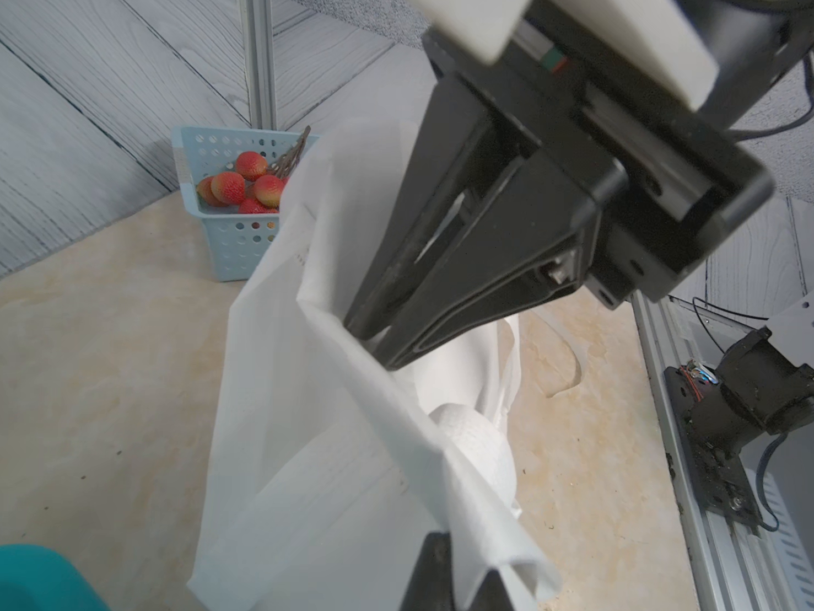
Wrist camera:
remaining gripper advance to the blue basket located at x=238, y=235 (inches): 12.6
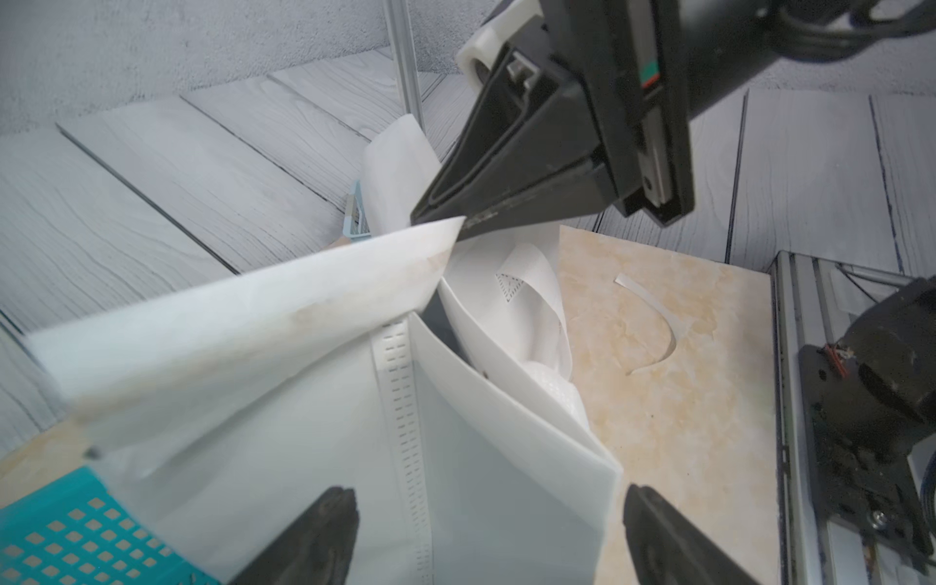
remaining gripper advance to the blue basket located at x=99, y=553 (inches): 2.7
